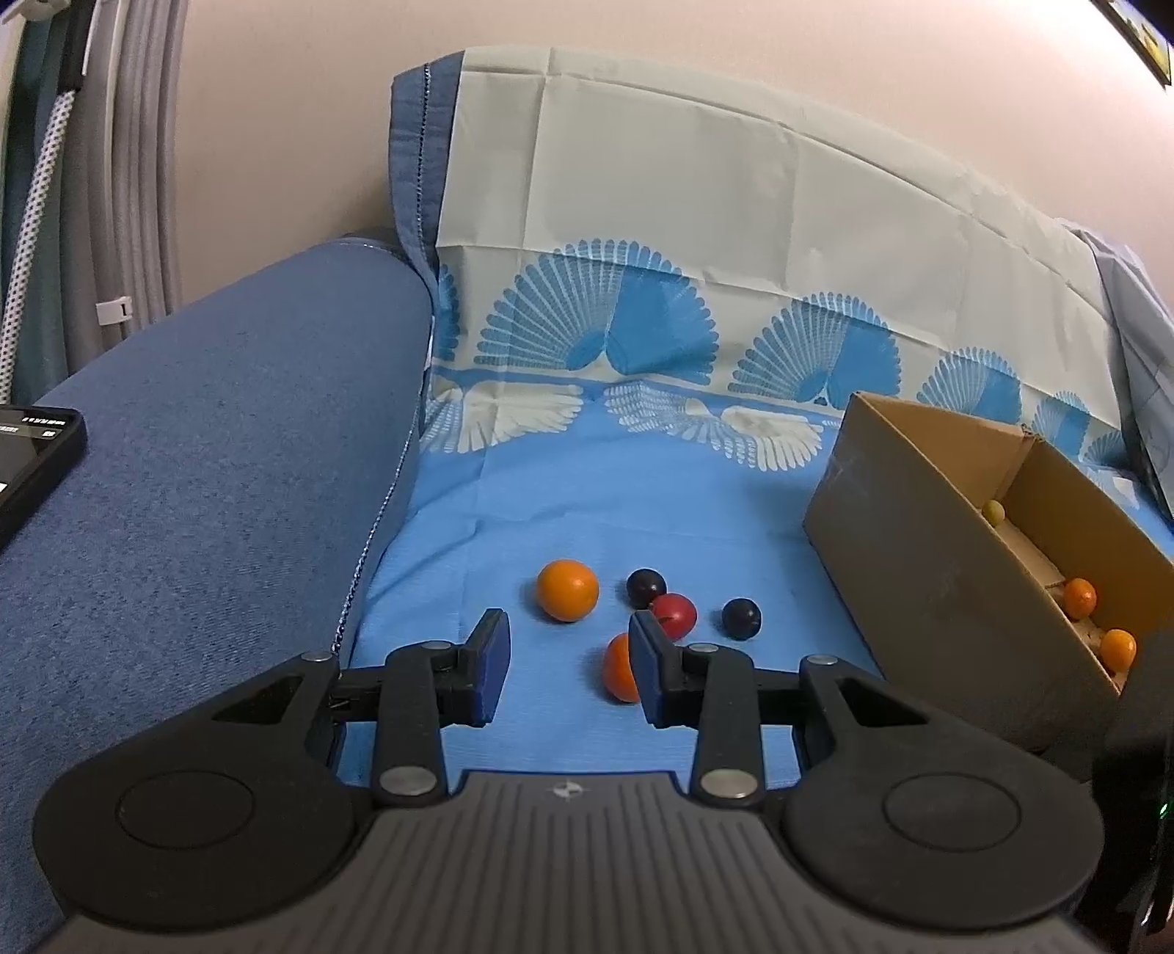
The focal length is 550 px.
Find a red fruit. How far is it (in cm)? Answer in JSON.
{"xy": [674, 610], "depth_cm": 33.2}
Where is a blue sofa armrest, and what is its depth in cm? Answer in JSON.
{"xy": [213, 541], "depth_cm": 15.8}
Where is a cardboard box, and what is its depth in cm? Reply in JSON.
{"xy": [947, 597], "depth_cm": 27.6}
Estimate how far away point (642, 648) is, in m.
0.120
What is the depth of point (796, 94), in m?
0.517
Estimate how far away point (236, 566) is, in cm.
16.5
